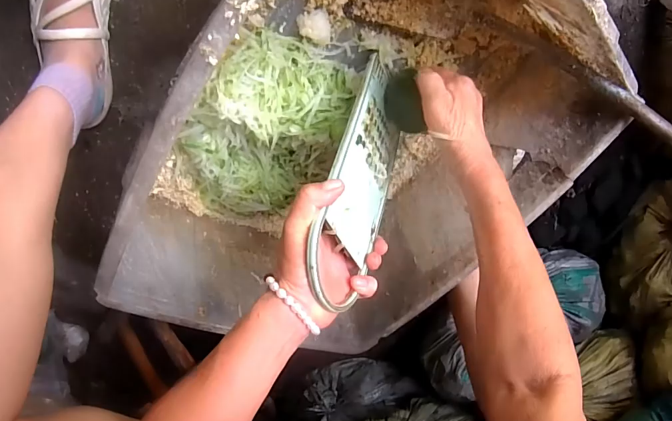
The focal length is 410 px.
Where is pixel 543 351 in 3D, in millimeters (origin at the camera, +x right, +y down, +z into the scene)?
(157, 106, 267)

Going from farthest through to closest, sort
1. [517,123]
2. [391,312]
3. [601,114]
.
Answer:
1. [391,312]
2. [517,123]
3. [601,114]

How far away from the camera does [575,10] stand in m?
0.264

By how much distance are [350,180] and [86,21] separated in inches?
10.94

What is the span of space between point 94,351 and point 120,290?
50.9cm

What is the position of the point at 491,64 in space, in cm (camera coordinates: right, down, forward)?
(19.7, -18.4, 47.0)

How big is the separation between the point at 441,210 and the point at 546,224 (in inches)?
15.19

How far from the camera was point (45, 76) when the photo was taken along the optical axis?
10.21 inches

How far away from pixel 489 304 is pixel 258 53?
1.014 feet

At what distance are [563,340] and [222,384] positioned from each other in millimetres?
258

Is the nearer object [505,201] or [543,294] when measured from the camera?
[543,294]

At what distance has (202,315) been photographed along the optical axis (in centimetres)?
42.2

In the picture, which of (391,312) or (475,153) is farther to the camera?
(391,312)

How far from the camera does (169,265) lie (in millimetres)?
434

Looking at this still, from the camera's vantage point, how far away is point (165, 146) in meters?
0.256

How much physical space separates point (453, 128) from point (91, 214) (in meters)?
0.475

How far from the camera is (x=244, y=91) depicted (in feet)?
1.277

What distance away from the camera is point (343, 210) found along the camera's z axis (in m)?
0.339

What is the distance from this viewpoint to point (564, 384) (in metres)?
0.246

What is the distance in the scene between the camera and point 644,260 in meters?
0.697

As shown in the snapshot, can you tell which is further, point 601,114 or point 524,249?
point 601,114

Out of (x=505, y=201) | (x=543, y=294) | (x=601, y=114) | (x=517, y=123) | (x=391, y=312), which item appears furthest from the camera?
(x=391, y=312)

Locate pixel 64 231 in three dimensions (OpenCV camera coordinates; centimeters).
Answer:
(-40.3, 3.1, 51.0)
